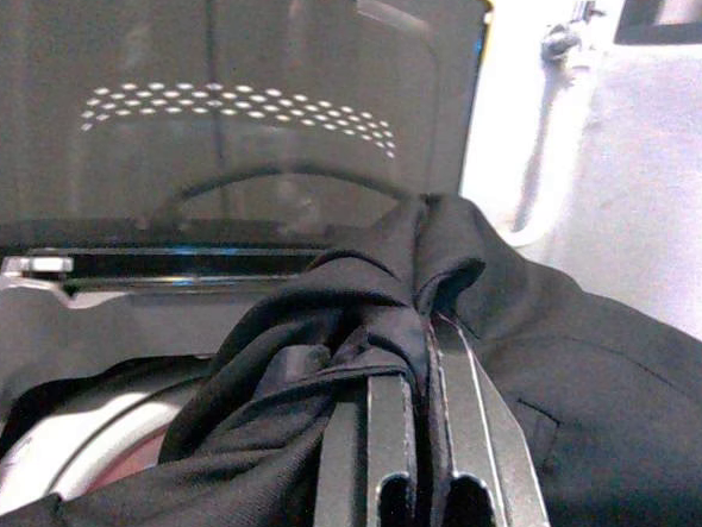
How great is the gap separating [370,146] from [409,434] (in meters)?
0.41

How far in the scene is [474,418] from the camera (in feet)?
0.24

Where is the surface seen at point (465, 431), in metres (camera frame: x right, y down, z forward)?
(0.017, 0.025, 0.072)

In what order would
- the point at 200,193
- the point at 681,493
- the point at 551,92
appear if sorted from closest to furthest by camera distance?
the point at 681,493 < the point at 200,193 < the point at 551,92

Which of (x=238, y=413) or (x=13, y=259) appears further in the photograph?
(x=13, y=259)

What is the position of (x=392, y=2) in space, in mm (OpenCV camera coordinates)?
(35, -224, 415)

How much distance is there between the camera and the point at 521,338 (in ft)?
0.41

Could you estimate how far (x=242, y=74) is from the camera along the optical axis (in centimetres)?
39.5

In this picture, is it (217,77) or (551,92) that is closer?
(217,77)

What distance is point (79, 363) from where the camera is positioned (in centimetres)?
38.3

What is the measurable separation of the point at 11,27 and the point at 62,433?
293 millimetres

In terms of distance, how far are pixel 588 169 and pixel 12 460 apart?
2.713 feet

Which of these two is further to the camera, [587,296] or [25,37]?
[25,37]

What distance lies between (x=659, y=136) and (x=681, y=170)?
0.204 feet

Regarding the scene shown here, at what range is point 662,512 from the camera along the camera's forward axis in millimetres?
88

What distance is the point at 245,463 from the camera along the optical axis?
8.1cm

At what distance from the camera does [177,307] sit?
39.4cm

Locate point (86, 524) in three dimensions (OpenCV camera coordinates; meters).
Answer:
(-0.043, 0.042, 0.077)

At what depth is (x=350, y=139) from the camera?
44.7 centimetres

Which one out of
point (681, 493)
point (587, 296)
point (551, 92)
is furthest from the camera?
point (551, 92)

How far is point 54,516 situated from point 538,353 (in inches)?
3.95

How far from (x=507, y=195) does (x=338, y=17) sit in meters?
0.44

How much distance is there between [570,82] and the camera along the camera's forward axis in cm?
72.7
